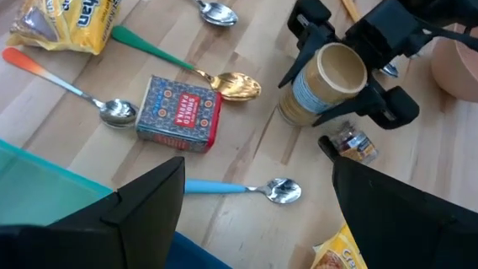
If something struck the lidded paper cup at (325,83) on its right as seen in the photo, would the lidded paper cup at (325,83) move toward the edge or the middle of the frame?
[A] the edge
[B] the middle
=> [B] the middle
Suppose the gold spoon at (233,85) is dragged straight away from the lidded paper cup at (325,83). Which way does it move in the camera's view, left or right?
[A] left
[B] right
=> [A] left
